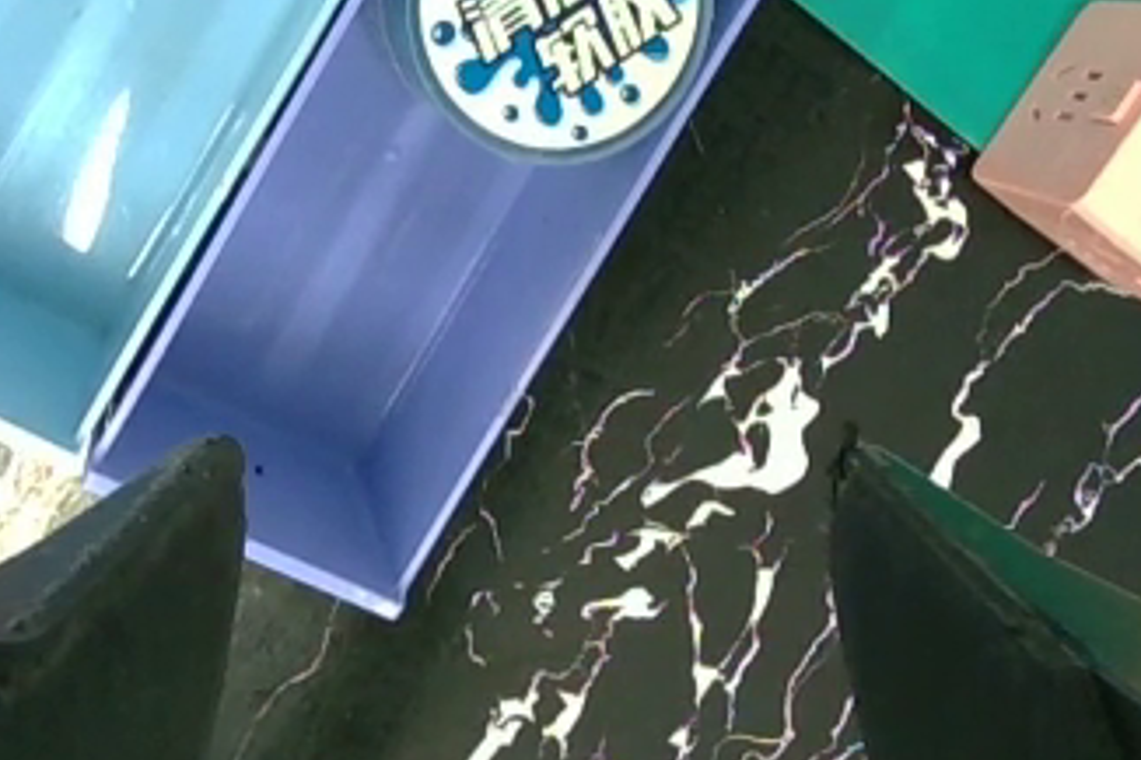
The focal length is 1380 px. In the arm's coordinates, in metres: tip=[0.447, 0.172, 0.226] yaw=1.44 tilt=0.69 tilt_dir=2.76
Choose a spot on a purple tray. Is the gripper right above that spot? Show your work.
Purple tray: pixel (376, 302)
Spot straight below the gripper: (369, 206)
Offset right in the picture ~ 0.001 m
Offset up in the picture ~ -0.026 m
Picture right, in the arm's axes = (cos(yaw), sin(yaw)) = (cos(1.44), sin(1.44)) = (0.130, 0.991)
Picture up, in the arm's axes = (-sin(yaw), cos(yaw)) = (-0.991, 0.130)
Move = offset right * picture right + offset up * picture up = 0.001 * (0.130, 0.991) + (-0.026) * (-0.991, 0.130) = (0.026, -0.002) m
New position = tip + move = (0.447, 0.172) + (0.026, -0.002) = (0.473, 0.170) m
Length of the move = sqrt(0.026**2 + (-0.002)**2) = 0.026 m
Lined up (within 0.02 m)? 0.026 >= 0.02, so no
